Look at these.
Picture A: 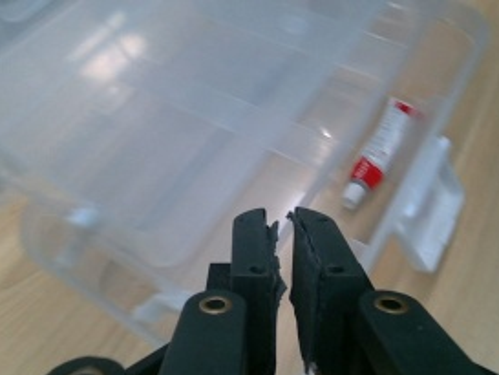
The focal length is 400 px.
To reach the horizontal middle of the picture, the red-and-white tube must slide left.
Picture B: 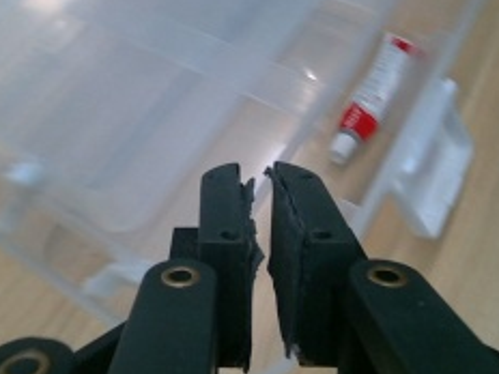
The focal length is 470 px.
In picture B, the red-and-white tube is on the right.
